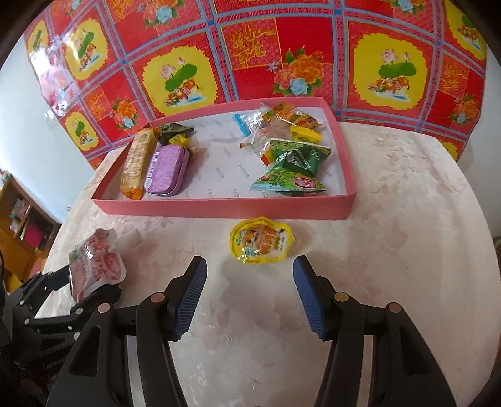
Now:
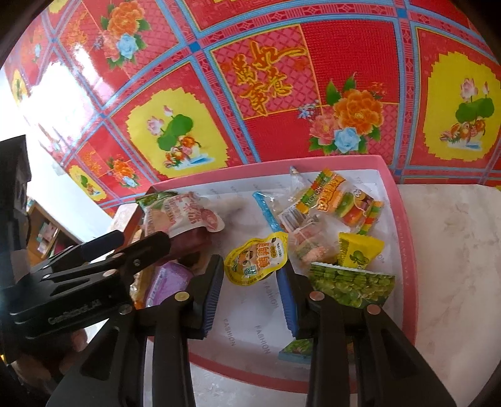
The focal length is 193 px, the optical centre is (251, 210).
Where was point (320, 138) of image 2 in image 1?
[280, 84]
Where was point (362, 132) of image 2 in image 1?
[309, 81]
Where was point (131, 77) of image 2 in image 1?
[160, 35]
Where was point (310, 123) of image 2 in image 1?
[274, 74]
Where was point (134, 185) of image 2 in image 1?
[130, 126]
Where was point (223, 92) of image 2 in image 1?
[222, 51]
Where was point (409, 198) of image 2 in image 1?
[347, 127]
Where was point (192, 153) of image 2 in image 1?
[190, 93]
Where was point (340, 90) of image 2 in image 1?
[294, 55]
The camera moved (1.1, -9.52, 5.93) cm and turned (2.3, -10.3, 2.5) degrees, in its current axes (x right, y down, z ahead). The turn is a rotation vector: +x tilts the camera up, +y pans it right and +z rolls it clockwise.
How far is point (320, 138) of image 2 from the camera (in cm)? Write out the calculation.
Match in image 1: (280, 84)
Lens distortion: too large to triangulate
Depth by eye ≈ 14.5 cm
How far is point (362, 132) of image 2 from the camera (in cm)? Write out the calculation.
Match in image 1: (309, 81)
Lens distortion: too large to triangulate
Depth by eye ≈ 12.8 cm
